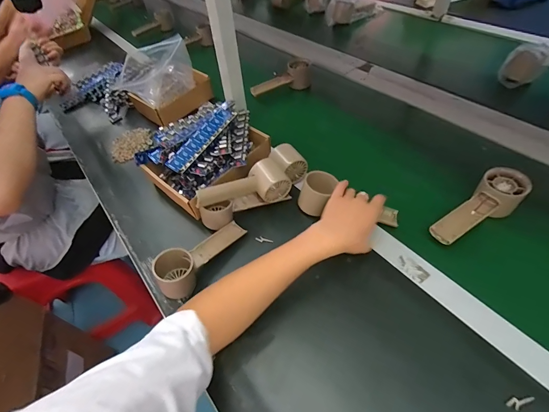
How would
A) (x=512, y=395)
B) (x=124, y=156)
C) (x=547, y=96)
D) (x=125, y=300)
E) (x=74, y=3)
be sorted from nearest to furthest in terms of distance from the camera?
1. (x=512, y=395)
2. (x=124, y=156)
3. (x=547, y=96)
4. (x=125, y=300)
5. (x=74, y=3)

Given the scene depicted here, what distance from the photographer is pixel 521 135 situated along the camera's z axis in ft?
2.089

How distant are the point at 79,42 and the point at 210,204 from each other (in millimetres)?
1093

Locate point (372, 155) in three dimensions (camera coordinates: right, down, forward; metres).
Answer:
(0.227, -0.118, 0.749)

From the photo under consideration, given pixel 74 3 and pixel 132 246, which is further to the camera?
pixel 74 3

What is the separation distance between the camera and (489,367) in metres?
0.374

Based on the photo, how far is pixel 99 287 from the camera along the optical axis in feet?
4.412

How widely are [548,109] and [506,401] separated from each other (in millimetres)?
753

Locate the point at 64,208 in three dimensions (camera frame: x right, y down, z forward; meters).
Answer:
(-0.541, 0.007, 0.757)

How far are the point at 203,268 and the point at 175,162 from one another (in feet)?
0.595

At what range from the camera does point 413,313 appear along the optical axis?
0.411m

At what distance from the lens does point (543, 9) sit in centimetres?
99.7

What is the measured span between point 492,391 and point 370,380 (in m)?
0.126

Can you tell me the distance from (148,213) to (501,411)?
644 millimetres

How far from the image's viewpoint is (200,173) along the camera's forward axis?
0.514 metres

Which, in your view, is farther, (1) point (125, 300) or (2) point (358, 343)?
(1) point (125, 300)

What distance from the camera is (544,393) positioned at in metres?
0.353

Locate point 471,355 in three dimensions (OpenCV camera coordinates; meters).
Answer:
(0.227, 0.173, 0.382)

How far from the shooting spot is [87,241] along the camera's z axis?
0.799 meters

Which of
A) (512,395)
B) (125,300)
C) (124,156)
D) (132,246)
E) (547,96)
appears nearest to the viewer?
(512,395)

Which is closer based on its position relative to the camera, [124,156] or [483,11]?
[124,156]

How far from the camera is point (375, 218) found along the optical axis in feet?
1.512

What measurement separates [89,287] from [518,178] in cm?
149.5
